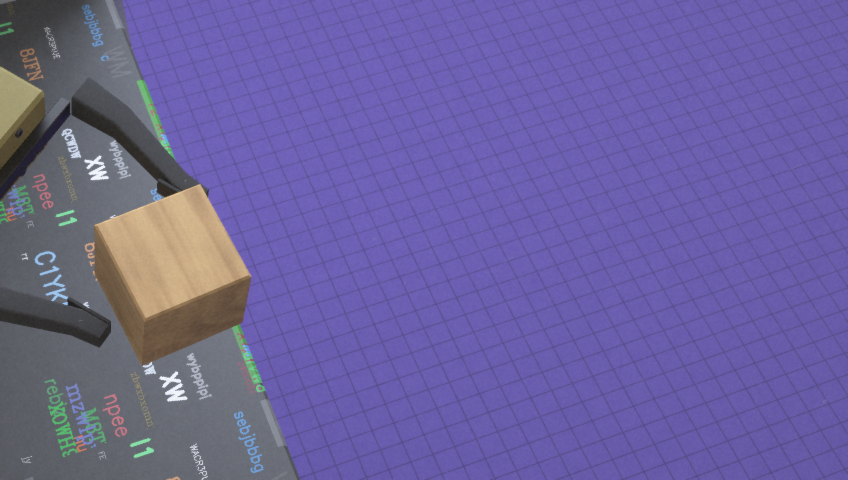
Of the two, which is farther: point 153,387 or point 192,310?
point 153,387

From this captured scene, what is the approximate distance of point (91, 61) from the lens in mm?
1104

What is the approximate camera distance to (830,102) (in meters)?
1.949

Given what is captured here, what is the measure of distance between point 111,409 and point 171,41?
1121mm

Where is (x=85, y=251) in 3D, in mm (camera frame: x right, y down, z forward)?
(-223, 8, 1007)

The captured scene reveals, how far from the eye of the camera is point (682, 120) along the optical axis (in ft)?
6.322

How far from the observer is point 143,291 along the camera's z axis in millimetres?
728

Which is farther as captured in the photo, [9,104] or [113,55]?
[113,55]

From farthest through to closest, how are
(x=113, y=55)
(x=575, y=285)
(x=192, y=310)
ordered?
(x=575, y=285)
(x=113, y=55)
(x=192, y=310)

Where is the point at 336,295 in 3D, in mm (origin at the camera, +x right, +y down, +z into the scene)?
(-101, 64, 1763)

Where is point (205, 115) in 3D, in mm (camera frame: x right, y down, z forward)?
(-274, -156, 1917)

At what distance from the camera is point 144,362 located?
76.7 cm

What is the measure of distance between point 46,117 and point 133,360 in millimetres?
221

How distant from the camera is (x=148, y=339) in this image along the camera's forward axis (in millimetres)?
744

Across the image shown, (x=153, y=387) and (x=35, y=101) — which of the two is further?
(x=153, y=387)

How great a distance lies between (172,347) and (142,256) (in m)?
0.057

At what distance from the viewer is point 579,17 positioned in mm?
2028

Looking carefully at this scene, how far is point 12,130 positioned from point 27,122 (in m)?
0.013

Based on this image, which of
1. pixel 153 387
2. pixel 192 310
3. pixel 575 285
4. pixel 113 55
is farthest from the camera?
pixel 575 285

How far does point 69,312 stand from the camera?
2.426 feet

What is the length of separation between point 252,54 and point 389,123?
0.696ft

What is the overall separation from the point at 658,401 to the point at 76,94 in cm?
103.0

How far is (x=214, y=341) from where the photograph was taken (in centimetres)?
96.8
